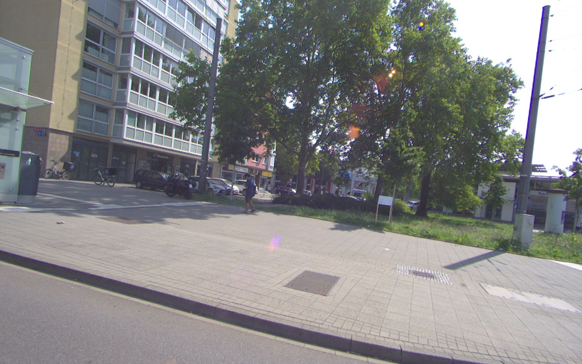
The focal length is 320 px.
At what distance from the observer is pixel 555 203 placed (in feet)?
96.1

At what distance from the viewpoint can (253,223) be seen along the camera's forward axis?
11423 mm

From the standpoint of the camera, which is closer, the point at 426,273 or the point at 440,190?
the point at 426,273

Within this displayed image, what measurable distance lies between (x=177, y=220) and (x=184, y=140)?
24.2m

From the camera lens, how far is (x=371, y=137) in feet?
82.2

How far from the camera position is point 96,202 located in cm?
1248

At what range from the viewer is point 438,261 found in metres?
8.56

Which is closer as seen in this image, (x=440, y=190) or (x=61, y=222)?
(x=61, y=222)

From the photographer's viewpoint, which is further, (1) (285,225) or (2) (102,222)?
(1) (285,225)

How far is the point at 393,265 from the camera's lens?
293 inches

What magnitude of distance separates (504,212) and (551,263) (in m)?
48.7

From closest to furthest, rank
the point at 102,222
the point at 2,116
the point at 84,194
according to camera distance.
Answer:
the point at 102,222
the point at 2,116
the point at 84,194

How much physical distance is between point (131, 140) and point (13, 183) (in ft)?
59.7

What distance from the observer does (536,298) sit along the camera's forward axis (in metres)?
6.02

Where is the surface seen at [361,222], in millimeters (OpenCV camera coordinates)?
(3130, 1745, 14151)

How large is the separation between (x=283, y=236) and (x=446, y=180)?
31.6m

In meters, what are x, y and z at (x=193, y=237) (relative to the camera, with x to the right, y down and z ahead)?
(-2.39, 1.31, 7.96)

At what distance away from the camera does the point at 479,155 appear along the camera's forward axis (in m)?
28.9

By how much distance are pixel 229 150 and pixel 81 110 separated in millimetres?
13457

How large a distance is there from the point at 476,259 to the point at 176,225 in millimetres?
9105

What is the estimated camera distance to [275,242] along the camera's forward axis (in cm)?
867

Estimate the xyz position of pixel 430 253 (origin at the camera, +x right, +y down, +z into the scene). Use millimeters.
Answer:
(4174, 2069, 9450)

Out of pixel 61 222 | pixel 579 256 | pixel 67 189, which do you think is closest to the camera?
pixel 61 222
